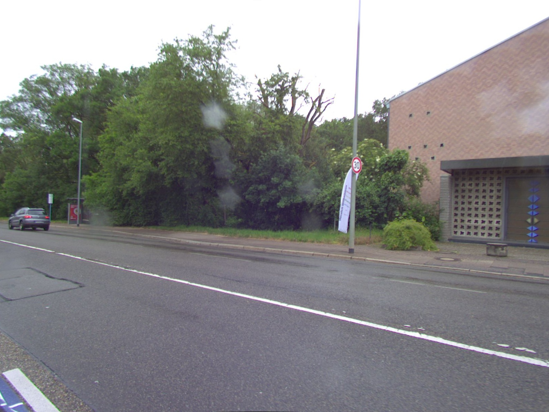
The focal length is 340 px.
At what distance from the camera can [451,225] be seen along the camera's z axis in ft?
58.4

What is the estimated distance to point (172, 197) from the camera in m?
27.6

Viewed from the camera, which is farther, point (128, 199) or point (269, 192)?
point (128, 199)

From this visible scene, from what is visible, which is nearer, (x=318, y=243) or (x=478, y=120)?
(x=318, y=243)

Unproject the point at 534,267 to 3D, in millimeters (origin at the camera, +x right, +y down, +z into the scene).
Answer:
(7441, 1708, 10171)

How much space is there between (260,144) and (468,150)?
12516 mm

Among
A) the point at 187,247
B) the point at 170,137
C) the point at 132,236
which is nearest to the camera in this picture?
the point at 187,247

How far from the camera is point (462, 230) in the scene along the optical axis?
1802cm

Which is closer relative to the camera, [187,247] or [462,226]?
[187,247]

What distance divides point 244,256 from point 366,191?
860 cm

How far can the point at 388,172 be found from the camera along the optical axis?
738 inches

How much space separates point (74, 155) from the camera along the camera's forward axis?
39.5m

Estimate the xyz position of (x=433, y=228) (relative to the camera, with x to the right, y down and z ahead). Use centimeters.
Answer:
(797, 107, 1757)

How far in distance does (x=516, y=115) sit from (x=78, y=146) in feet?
138

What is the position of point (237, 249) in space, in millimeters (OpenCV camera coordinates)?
(-1623, 1865, 15058)

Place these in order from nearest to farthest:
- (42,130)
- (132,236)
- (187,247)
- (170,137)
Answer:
1. (187,247)
2. (170,137)
3. (132,236)
4. (42,130)

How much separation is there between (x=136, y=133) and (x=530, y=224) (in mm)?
28927

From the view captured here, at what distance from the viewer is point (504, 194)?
16976mm

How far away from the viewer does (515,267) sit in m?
10.1

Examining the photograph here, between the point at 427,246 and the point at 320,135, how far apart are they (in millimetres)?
32172

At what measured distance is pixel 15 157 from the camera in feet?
178

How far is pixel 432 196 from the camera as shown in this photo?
2225 cm

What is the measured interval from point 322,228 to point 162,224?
51.3ft
